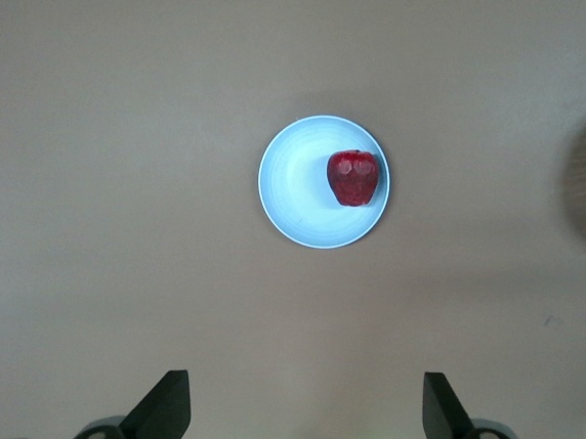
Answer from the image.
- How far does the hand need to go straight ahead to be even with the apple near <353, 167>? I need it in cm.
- That'd be 39.2 cm.
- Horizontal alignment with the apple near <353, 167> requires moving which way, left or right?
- Right, I think.
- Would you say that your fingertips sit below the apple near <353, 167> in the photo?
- Yes.
